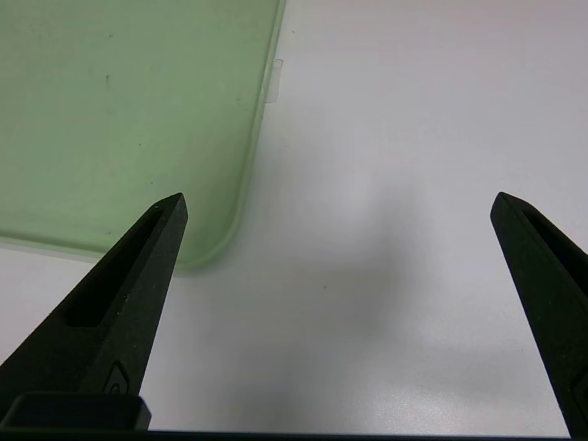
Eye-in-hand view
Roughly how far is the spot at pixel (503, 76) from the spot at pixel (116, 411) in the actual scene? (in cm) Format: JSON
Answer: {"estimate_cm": 27.1}
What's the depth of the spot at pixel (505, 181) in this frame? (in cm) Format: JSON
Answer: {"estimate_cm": 22.5}
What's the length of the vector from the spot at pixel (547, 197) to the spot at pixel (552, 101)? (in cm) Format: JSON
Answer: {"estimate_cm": 6.4}
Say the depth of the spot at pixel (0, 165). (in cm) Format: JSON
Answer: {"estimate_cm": 25.6}
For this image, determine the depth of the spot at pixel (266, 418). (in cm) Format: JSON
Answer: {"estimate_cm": 20.0}
